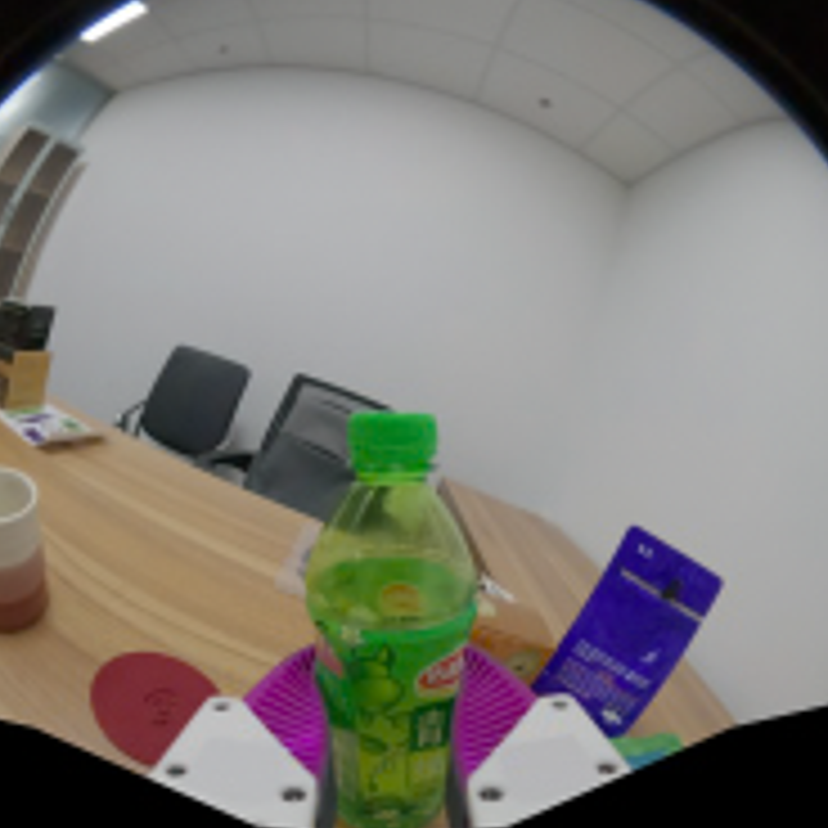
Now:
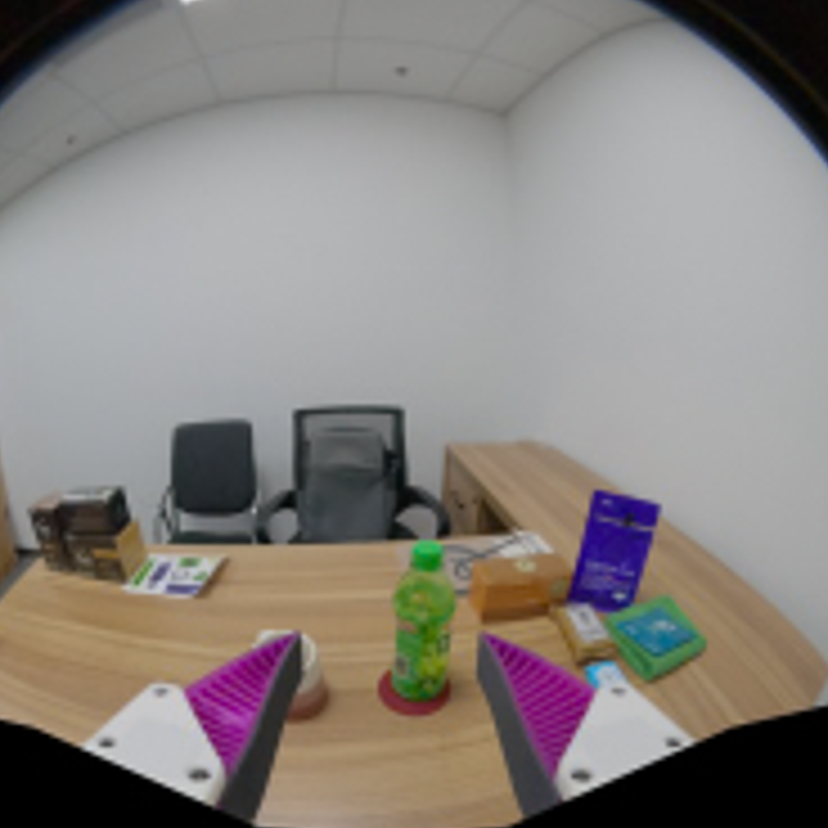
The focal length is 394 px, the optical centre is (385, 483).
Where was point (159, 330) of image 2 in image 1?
[211, 249]
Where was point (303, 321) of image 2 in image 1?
[350, 296]
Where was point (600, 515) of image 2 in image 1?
[628, 570]
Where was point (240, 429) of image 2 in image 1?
[237, 374]
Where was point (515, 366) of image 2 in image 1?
[549, 434]
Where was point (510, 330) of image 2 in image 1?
[558, 394]
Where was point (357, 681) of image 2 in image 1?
[90, 636]
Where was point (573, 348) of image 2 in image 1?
[621, 425]
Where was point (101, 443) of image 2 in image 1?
[108, 335]
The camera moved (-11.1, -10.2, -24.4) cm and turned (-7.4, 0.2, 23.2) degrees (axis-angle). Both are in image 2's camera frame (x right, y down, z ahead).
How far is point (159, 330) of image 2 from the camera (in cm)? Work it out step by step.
Match in image 1: (211, 249)
Lens distortion: too large to triangulate
Depth by eye ≈ 150.0 cm
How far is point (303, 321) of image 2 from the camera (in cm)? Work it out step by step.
Match in image 1: (350, 296)
Lens distortion: too large to triangulate
Depth by eye ≈ 158.8 cm
